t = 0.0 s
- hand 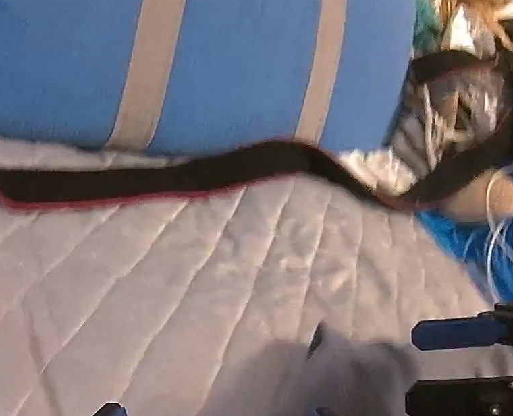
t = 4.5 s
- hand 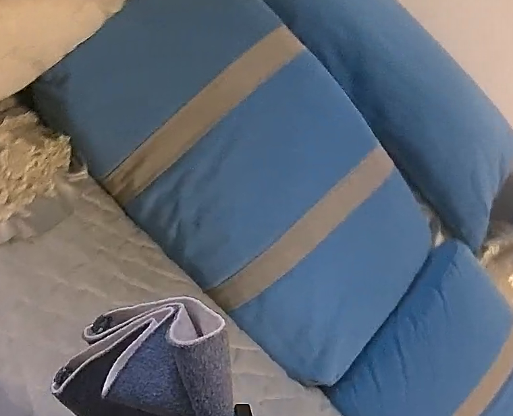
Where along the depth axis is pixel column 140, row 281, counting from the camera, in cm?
About 55.1 centimeters
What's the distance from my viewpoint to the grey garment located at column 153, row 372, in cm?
About 12.9 centimeters
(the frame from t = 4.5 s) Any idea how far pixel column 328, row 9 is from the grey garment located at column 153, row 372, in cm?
About 74.8 centimeters
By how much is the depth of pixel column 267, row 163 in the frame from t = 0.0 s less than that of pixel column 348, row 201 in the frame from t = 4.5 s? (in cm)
14.7 centimeters
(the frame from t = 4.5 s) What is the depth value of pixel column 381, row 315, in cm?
About 70.6 centimeters
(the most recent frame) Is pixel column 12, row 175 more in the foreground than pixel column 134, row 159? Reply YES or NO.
YES
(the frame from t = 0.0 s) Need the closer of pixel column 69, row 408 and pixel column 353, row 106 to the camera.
Pixel column 69, row 408
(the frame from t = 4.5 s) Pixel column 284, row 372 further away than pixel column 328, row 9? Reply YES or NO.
NO
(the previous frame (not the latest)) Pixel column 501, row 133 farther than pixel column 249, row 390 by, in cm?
About 38.9 centimeters
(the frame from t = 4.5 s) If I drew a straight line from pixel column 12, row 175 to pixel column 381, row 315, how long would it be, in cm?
About 52.8 centimeters
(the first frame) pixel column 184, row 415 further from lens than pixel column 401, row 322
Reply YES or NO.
NO
